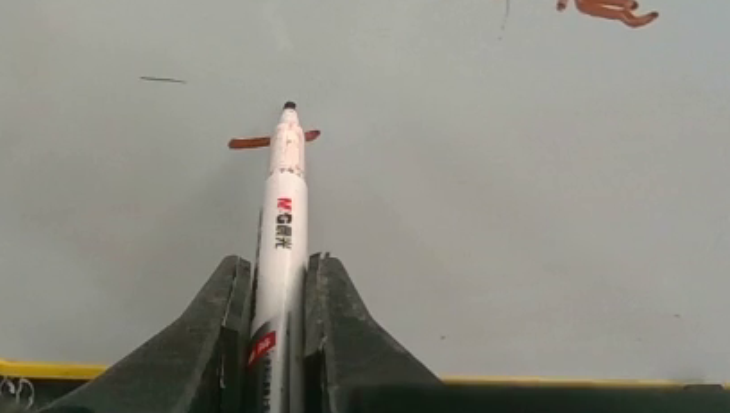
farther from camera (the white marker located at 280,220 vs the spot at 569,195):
the spot at 569,195
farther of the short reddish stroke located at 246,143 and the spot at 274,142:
the short reddish stroke located at 246,143
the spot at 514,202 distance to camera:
0.235 m
